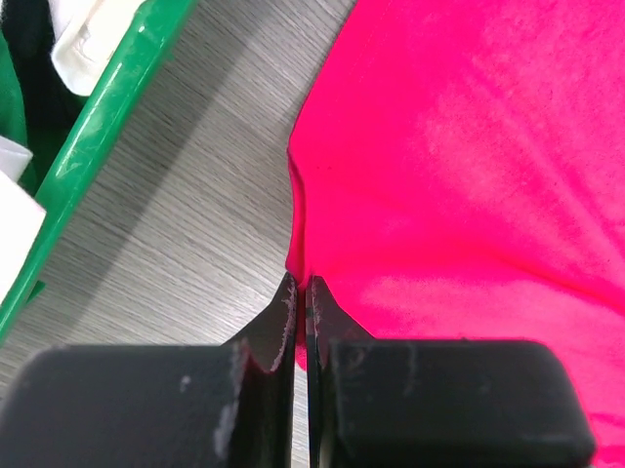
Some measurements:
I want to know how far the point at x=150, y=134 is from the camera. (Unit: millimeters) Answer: 183
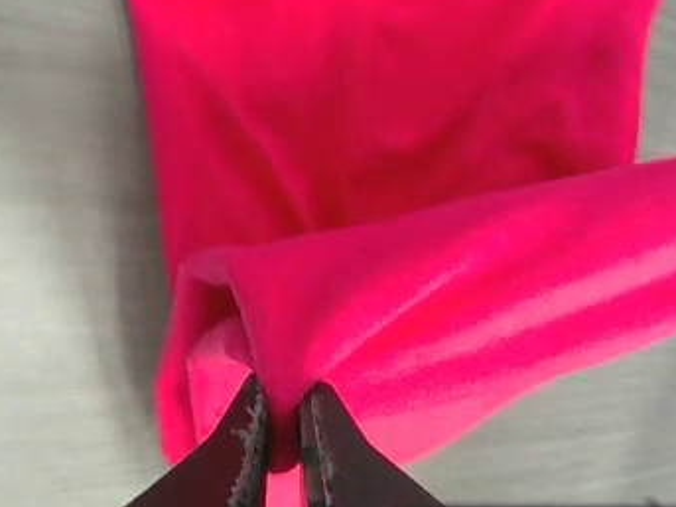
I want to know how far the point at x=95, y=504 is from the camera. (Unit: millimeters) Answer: 282
